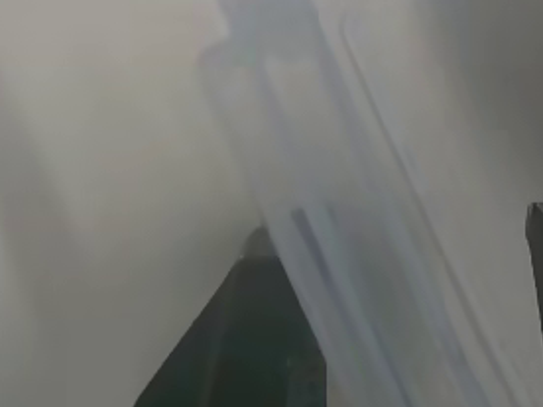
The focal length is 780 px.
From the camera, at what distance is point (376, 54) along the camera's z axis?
0.12 metres

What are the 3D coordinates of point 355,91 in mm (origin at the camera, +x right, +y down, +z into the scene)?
(13, -18, 122)

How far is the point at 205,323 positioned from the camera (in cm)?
7.8

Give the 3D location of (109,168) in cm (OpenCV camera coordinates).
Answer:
(-2.3, -0.5, 11.7)

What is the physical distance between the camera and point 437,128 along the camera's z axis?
0.398ft

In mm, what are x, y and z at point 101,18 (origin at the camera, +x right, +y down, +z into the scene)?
(-25, -28, 121)

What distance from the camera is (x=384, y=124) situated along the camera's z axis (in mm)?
121

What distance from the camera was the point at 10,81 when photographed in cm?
11.9

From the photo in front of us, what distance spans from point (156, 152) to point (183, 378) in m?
0.05

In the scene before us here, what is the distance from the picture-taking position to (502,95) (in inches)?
4.78

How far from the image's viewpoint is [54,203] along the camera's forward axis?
0.381 feet

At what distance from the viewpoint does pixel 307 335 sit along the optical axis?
0.253ft

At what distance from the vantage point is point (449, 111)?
0.12 meters
